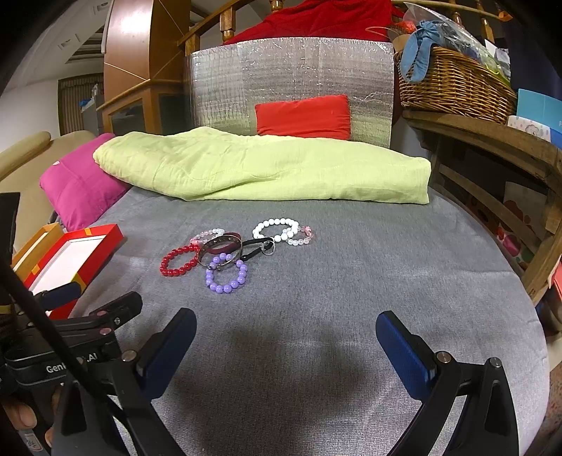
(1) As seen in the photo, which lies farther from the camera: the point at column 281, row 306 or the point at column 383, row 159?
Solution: The point at column 383, row 159.
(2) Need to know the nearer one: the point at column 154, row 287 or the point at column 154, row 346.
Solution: The point at column 154, row 346.
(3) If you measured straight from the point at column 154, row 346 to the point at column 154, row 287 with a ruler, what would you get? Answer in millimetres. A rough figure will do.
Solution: Around 209 millimeters.
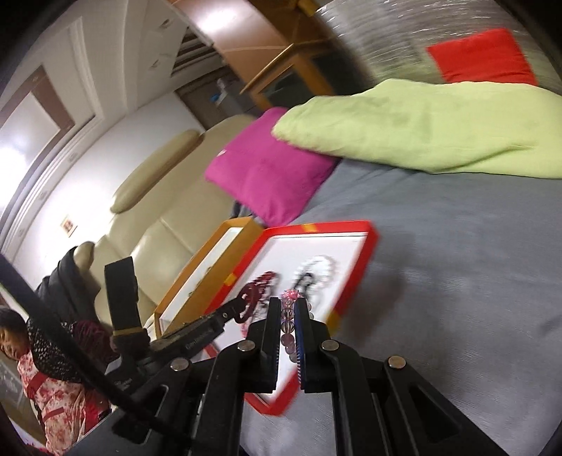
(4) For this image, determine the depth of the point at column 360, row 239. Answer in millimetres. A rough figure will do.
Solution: Around 292 millimeters.
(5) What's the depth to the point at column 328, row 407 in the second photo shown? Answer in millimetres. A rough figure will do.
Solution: Around 166 millimeters.
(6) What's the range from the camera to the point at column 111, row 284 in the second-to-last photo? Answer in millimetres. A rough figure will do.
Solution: Around 241 millimeters.
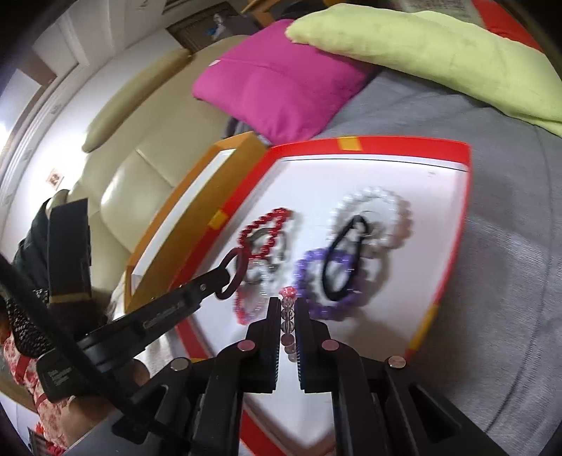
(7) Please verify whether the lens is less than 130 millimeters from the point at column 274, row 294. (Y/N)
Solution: N.
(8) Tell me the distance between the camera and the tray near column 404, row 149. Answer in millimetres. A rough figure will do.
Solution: Around 158 millimeters.
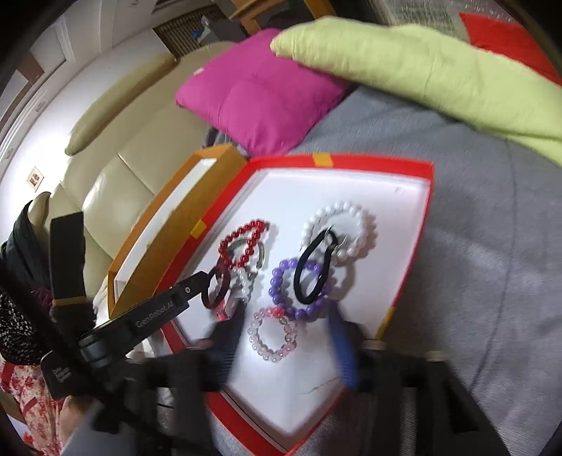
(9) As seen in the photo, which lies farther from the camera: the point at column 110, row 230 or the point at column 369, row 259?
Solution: The point at column 110, row 230.
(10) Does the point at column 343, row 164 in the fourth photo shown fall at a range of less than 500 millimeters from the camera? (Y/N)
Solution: Y.
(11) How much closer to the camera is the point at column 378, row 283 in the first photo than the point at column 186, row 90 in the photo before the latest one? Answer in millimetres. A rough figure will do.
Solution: 256 millimeters.
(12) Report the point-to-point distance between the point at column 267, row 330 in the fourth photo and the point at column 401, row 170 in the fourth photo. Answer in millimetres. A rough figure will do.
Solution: Around 188 millimeters.
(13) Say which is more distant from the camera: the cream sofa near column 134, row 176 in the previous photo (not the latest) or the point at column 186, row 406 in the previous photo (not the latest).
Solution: The cream sofa near column 134, row 176 in the previous photo (not the latest).
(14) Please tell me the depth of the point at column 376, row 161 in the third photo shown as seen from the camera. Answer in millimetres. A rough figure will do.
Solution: Around 190 millimeters.
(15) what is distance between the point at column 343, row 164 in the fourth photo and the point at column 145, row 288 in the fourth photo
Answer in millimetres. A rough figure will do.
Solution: Around 332 millimeters.
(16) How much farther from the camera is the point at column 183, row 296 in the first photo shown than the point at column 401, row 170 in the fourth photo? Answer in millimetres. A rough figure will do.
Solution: 56 millimeters.
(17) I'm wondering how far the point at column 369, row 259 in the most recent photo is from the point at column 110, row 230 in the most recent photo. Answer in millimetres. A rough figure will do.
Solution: Around 614 millimeters.
